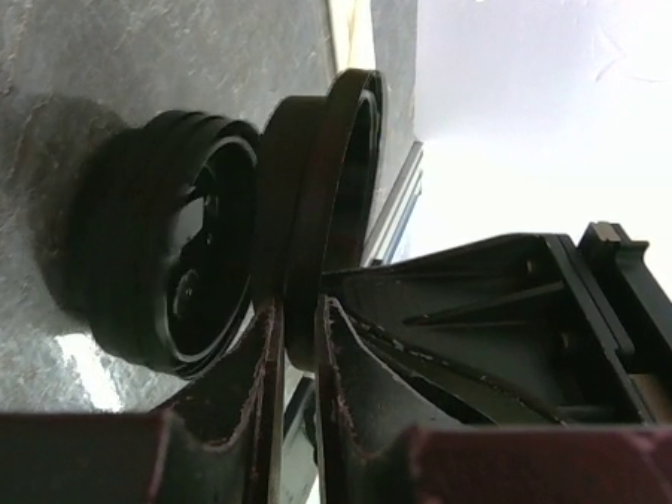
Operator: Tell me the distance from the viewpoint to the point at [444, 94]. Use inches.
Robot: Maybe 27.0 inches.
Operator: Distance from camera: which is greater, the point at [628, 400] or the point at [465, 328]?
Robot: It would be the point at [465, 328].
Operator: Tell me the distance from the viewpoint to the point at [461, 376]. Use inches.
Robot: 6.5 inches from the camera.
Operator: At what distance from the camera does the point at [458, 188] appear in inches?
Robot: Its depth is about 30.6 inches.
Operator: If you measured from the camera, would the point at [111, 264] or the point at [447, 278] be closer?
Robot: That's the point at [111, 264].
